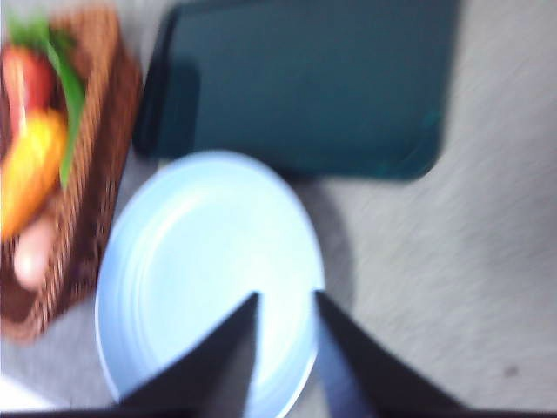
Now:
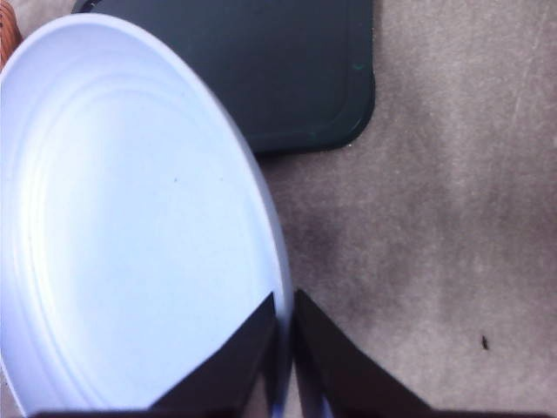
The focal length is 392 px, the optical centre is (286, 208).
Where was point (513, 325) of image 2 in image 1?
[539, 360]
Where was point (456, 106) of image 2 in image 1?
[522, 164]
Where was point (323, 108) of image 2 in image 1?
[399, 142]
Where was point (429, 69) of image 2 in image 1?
[503, 126]
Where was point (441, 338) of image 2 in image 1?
[475, 360]
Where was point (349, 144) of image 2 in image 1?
[418, 178]
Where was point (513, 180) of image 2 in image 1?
out of view
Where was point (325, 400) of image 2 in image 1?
on the gripper
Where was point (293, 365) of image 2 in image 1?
on the gripper
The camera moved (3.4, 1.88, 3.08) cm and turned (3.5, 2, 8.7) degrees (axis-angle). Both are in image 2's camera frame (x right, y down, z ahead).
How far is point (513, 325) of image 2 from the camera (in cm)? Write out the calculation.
Same point in image 1: (539, 360)
Lens distortion: small
With the camera's turn undone = (539, 360) rotated by (-3.5, -2, -8.7) degrees = (547, 345)
Shift in x = 547 - 513 = 34 px
Pixels from centre = 547 - 286 = 261 px
Depth = (focal length · move right - pixels from centre · move ahead) / shift = (392 · 3.4 - 261 · 3.08) / 34 = (1332.8 - 803.88) / 34 = 528.92 / 34 = 15.6 cm
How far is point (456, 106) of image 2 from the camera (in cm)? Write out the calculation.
Same point in image 1: (522, 164)
Lens distortion: small
With the camera's turn undone = (522, 164) rotated by (-3.5, -2, -8.7) degrees = (495, 155)
Shift in y = 155 - 106 = 49 px
Pixels from centre = 155 - 208 = -53 px
Depth = (focal length · move down - pixels from centre · move ahead) / shift = (392 · 1.88 - (-53) · 3.08) / 49 = (736.96 - (-163.24)) / 49 = 900.2 / 49 = 18.4 cm
